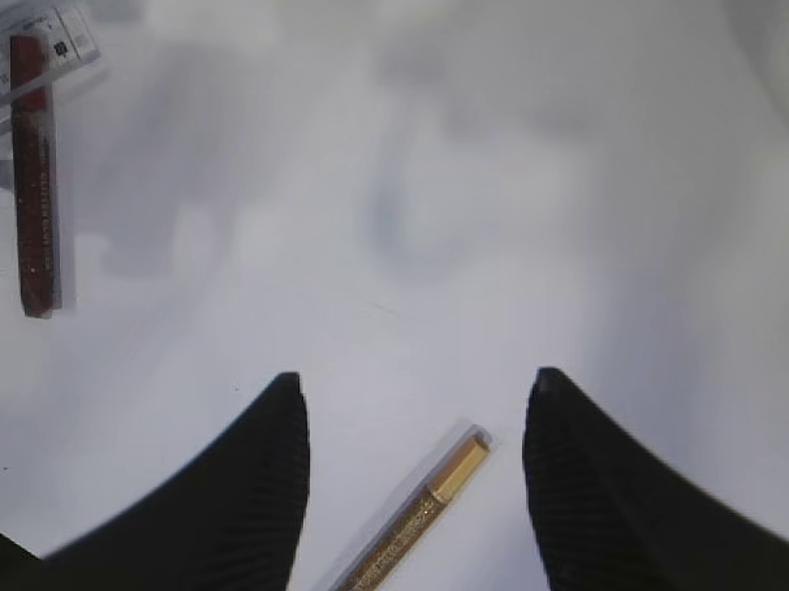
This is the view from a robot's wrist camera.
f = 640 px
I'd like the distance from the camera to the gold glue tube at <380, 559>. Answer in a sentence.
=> The camera is separated from the gold glue tube at <380, 559> by 31cm.
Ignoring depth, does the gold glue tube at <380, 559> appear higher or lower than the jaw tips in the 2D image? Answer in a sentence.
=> The gold glue tube at <380, 559> is lower in the 2D image.
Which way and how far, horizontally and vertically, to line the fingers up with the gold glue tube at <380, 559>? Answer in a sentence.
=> For the TCP to aim directly at the gold glue tube at <380, 559>, the required in-plane correction is 1cm left and 19cm down.
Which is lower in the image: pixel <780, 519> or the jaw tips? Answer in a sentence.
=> Pixel <780, 519> is lower in the image.
